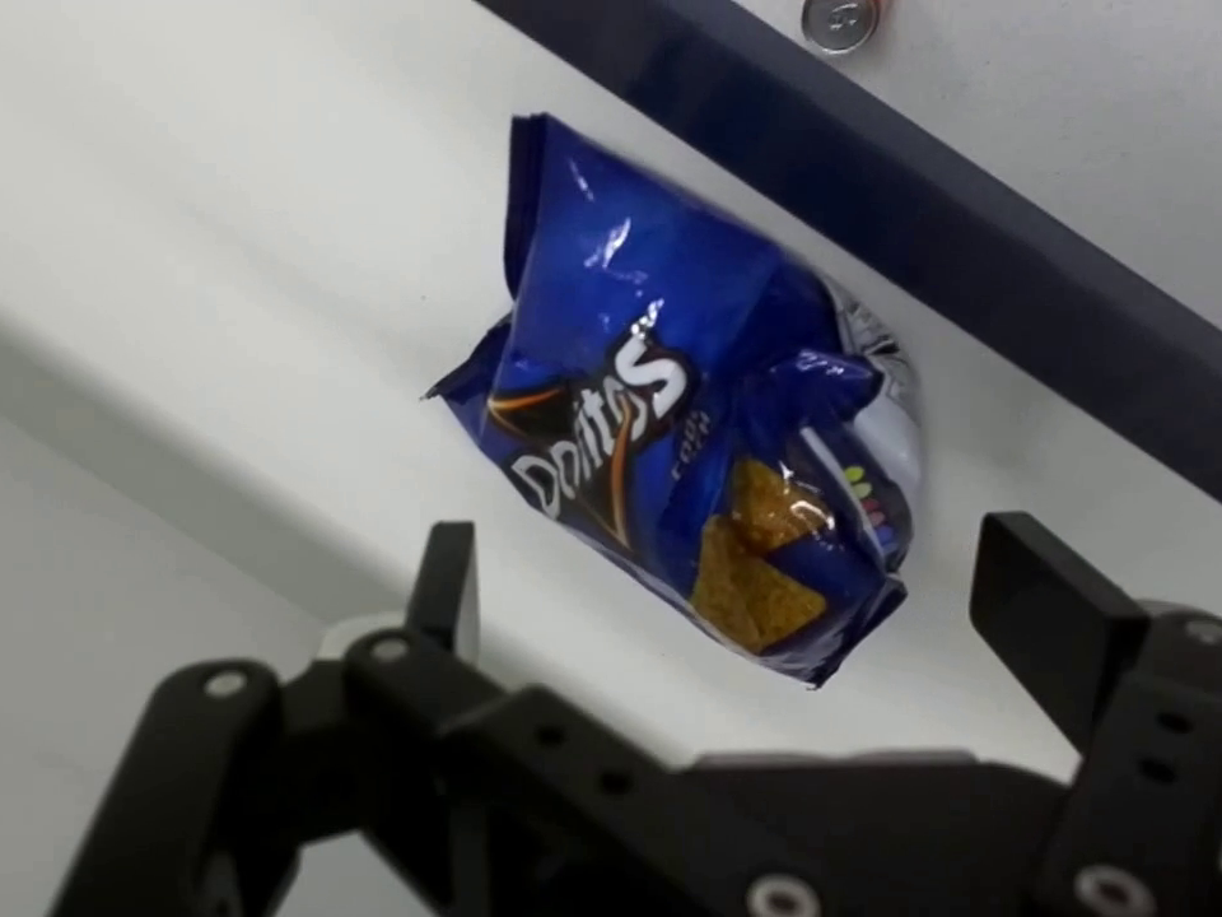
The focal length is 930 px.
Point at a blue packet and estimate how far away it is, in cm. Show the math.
Position in the image: (680, 390)
Edge pixels: (582, 536), (785, 254)
Apparent span = √((785 - 582)² + (536 - 254)²) = 347 px
Real span ≈ 8.4 cm
Depth = focal length · real span / apparent span = 930 · 8.4 / 347 = 22.5 cm
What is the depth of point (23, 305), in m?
0.381
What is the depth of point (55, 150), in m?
0.312
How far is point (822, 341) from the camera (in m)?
0.205
